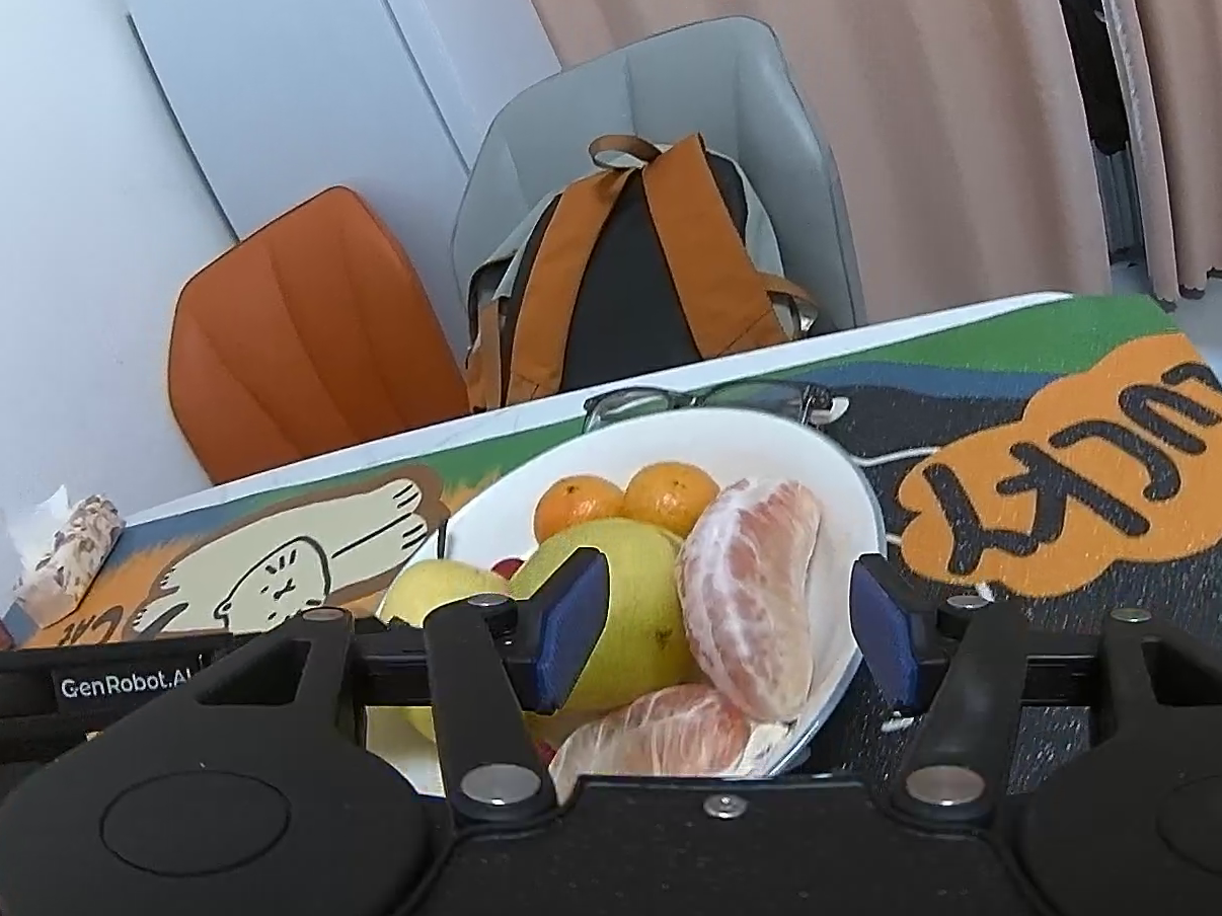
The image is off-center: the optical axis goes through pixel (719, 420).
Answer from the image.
Query: Taking the camera as the origin, where is the peeled pomelo segment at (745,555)? Express it as x, y, z in centimeters along x right, y down, z forward.
Result: (0.6, 4.9, 21.4)
